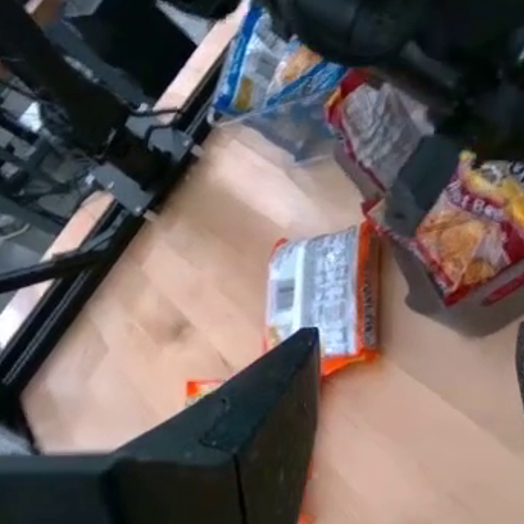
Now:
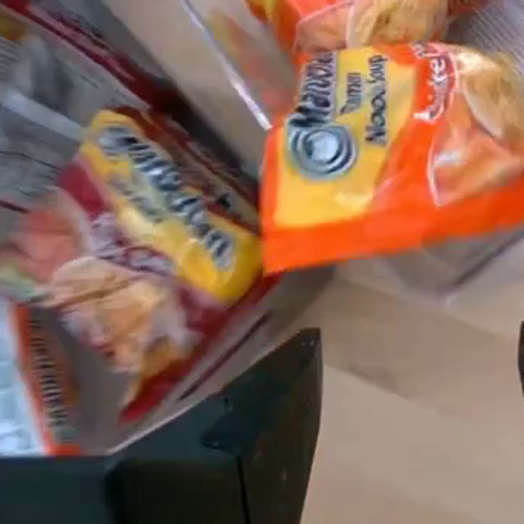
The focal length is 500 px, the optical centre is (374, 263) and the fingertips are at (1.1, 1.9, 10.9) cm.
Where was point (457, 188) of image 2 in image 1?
out of view
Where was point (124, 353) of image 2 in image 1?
[449, 267]
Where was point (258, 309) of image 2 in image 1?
out of view
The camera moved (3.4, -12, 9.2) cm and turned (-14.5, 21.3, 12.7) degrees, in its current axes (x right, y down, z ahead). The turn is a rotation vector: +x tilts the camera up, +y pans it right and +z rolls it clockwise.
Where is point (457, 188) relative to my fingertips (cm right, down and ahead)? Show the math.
Same point in image 1: out of view, so can't triangulate
Depth by eye ≈ 16.0 cm
Right of the camera = (x - centre x) · depth / focal length = (457 - 374) · 16.0 / 500 = 2.7 cm
Down from the camera = (y - centre y) · depth / focal length = (188 - 263) · 16.0 / 500 = -2.4 cm
Offset = (right, down, depth) - fingertips = (2.7, -2.4, 16.0) - (1.1, 1.9, 10.9) = (1.6, -4.3, 5.1) cm
Between the fingers? no
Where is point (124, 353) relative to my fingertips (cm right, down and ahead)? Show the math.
Same point in image 1: (449, 267)
Lens distortion: small
Corrected for the turn = (449, 267) rotated by (14.5, -21.3, -12.7) degrees = (245, 140)
Shift in y = 140 - 353 = -213 px
Pixels from centre = 140 - 263 = -123 px
Depth = (focal length · move down - pixels from centre · move ahead) / shift = (500 · (-12) - (-123) · 9.2) / (-213) = (-6000 - (-1131.6)) / (-213) = -4868.4 / (-213) = 22.9 cm
Right of the camera ≈ -11.6 cm
Down from the camera ≈ 4.2 cm
Offset = (right, down, depth) - fingertips = (-11.6, 4.2, 22.9) - (1.1, 1.9, 10.9) = (-12.7, 2.3, 12.0) cm
Between the fingers? no
